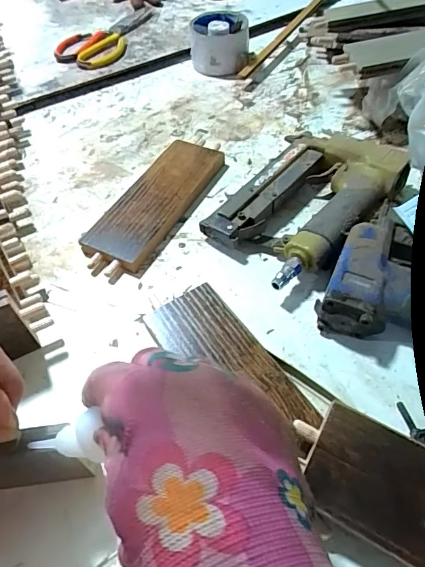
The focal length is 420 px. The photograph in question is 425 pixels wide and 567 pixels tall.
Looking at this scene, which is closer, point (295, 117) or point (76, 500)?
point (76, 500)

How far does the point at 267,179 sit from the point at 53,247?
0.23 meters

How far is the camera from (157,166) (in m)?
0.47

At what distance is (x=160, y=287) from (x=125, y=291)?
0.108ft

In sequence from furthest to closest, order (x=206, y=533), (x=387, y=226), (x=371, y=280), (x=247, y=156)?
(x=247, y=156)
(x=387, y=226)
(x=371, y=280)
(x=206, y=533)

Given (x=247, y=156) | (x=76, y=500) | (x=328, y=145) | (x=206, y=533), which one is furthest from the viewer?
(x=247, y=156)

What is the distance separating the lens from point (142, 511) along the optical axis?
0.14 m

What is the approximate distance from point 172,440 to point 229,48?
592 millimetres

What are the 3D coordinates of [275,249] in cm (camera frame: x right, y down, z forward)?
(6.0, -3.2, 39.6)

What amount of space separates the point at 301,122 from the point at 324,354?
33.0 cm

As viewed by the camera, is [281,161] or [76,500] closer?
[76,500]

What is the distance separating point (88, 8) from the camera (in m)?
0.77

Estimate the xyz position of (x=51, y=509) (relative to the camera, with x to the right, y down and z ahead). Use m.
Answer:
(-0.105, 0.148, 0.275)

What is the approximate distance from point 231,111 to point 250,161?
10.9 cm

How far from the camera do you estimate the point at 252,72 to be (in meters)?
0.59

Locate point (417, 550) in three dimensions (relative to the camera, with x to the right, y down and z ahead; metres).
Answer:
(0.114, 0.148, 0.232)

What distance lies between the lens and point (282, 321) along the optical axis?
359 mm

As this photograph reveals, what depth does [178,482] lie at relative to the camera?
0.14 m

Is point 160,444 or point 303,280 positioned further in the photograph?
point 303,280

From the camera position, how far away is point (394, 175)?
408mm

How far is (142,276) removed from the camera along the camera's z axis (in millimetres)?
394

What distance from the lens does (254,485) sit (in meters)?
0.14

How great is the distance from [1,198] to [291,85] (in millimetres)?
410
